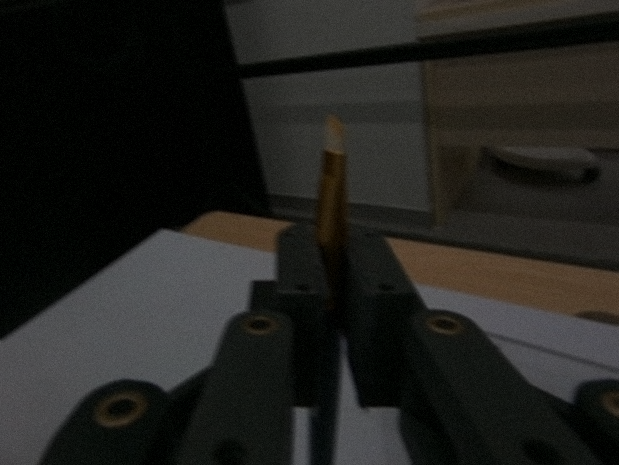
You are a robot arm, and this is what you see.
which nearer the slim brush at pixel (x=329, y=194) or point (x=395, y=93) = slim brush at pixel (x=329, y=194)
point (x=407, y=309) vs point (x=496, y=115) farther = point (x=496, y=115)
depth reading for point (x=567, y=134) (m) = 1.23
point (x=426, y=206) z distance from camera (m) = 1.56
